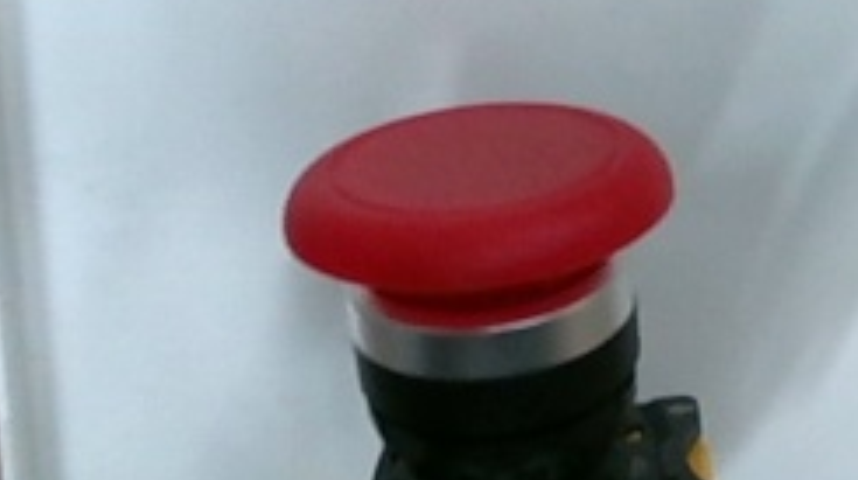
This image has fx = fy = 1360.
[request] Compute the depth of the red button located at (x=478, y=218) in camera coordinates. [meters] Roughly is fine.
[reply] 0.13 m.
